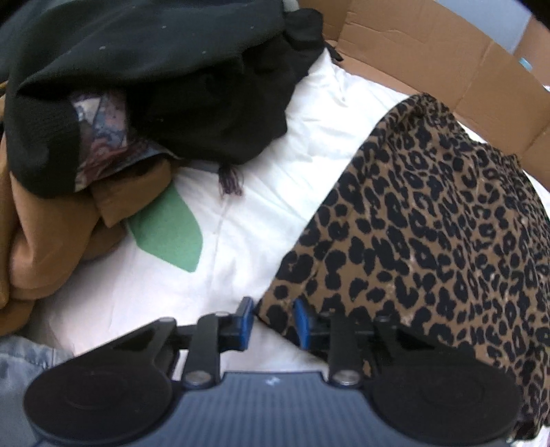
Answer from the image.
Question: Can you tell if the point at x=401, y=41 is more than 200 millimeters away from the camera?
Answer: yes

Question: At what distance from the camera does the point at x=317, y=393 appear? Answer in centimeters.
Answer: 5.2 centimeters

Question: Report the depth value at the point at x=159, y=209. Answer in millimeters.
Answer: 146 millimeters

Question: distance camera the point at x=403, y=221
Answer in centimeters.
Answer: 18.7 centimeters

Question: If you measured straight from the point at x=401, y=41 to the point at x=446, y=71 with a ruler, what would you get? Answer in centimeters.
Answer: 10.8 centimeters

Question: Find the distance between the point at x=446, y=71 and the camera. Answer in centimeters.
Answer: 33.7 centimeters

